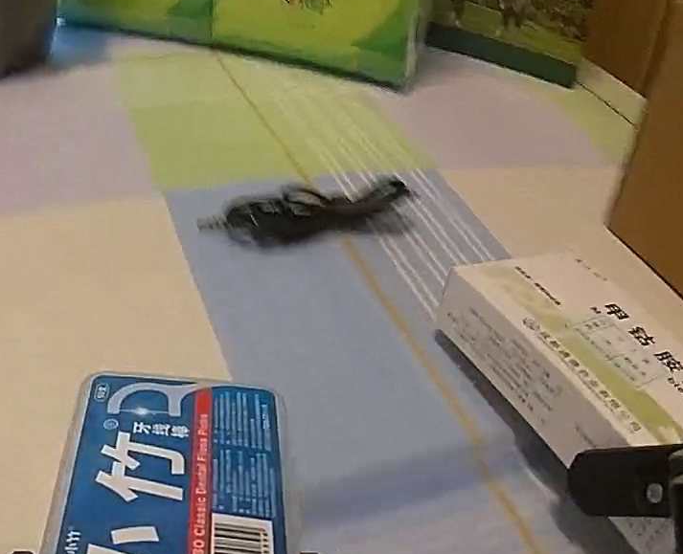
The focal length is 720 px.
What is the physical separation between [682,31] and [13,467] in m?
0.329

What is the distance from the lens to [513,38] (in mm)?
528

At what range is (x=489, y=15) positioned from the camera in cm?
52.4

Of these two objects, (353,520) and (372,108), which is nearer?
(353,520)

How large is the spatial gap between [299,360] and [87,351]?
7.2cm

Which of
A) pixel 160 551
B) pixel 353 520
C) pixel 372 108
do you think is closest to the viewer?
pixel 160 551

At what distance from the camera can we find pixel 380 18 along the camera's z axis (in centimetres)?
42.7

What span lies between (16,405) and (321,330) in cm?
11.0

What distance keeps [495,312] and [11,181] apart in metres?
0.221

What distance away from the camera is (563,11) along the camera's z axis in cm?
50.5

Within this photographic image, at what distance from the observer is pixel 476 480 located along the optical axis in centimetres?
21.8

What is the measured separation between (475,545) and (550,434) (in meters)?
0.043

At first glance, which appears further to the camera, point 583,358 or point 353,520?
point 583,358

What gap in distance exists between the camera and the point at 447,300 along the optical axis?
0.253m

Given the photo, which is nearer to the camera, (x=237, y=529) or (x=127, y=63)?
(x=237, y=529)

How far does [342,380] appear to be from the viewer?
0.789 feet

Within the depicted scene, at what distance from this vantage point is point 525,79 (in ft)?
1.738

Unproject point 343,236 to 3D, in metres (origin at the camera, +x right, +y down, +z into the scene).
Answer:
(0.001, -0.017, 0.309)

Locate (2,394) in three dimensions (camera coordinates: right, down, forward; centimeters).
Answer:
(-10.7, 3.6, 20.6)

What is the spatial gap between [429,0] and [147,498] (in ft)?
1.387

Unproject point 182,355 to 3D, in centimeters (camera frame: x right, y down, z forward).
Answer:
(-5.3, 2.6, 23.5)

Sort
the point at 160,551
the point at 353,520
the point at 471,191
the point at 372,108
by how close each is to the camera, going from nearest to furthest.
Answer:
the point at 160,551
the point at 353,520
the point at 471,191
the point at 372,108

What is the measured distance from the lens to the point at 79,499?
0.432 ft
